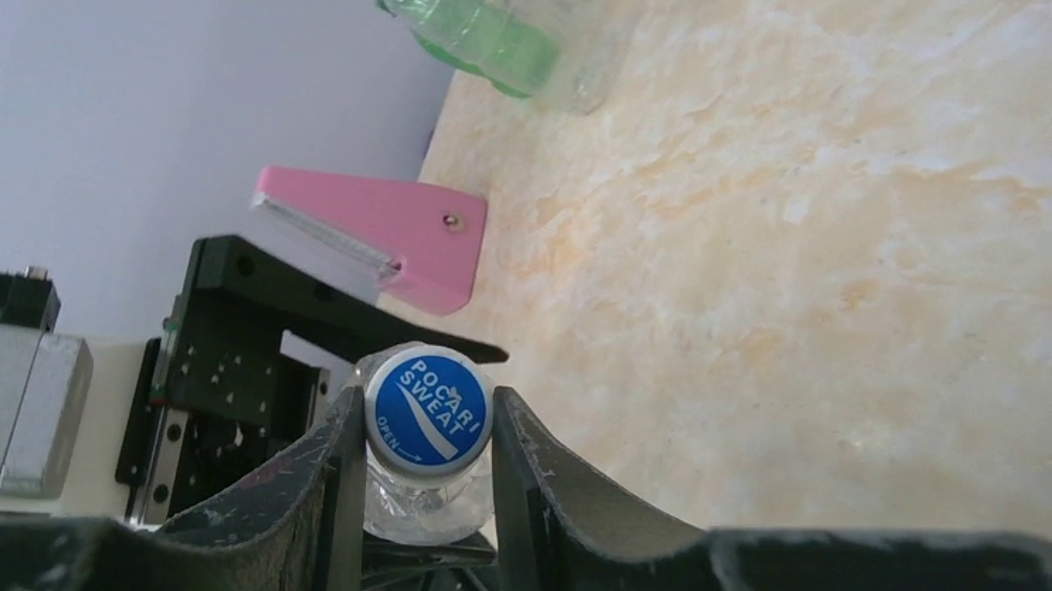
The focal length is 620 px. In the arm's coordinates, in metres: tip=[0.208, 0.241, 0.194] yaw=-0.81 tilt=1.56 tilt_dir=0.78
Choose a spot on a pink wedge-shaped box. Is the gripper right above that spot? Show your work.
Pink wedge-shaped box: at (399, 218)
Going straight down, the gripper lands at: (865, 533)
Gap right in the image: about -0.225 m
Gap up in the image: about 0.330 m
Image right, in the arm's axes = (cos(yaw), sin(yaw)) = (cos(-0.81), sin(-0.81)) = (0.689, -0.724)
Image up, in the arm's axes = (-sin(yaw), cos(yaw)) = (0.724, 0.689)
Move = gap right * image right + gap up * image up = -0.225 * (0.689, -0.724) + 0.330 * (0.724, 0.689) = (0.084, 0.390) m
New position = tip + move = (0.208, 0.241) + (0.084, 0.390) = (0.292, 0.631) m
Distance to move = sqrt(0.084^2 + 0.390^2) = 0.399 m
Lined up (within 0.02 m)? 0.399 >= 0.02, so no
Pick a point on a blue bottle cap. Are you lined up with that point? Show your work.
Blue bottle cap: at (427, 394)
Going straight down, the gripper lands at: (865, 533)
Gap right in the image: about 0.012 m (measured parallel to the ground, though from here the point appears left of the landing spot)
Gap up in the image: about -0.008 m (measured parallel to the ground, though from here the point appears above the landing spot)
Image right, in the arm's axes = (cos(yaw), sin(yaw)) = (cos(-0.81), sin(-0.81)) = (0.689, -0.724)
Image up, in the arm's axes = (-sin(yaw), cos(yaw)) = (0.724, 0.689)
Move = gap right * image right + gap up * image up = 0.012 * (0.689, -0.724) + (-0.008) * (0.724, 0.689) = (0.002, -0.014) m
New position = tip + move = (0.208, 0.241) + (0.002, -0.014) = (0.210, 0.227) m
Distance to move = sqrt(0.002^2 + (-0.014)^2) = 0.014 m
Lined up (within 0.02 m)? 0.014 < 0.02, so yes
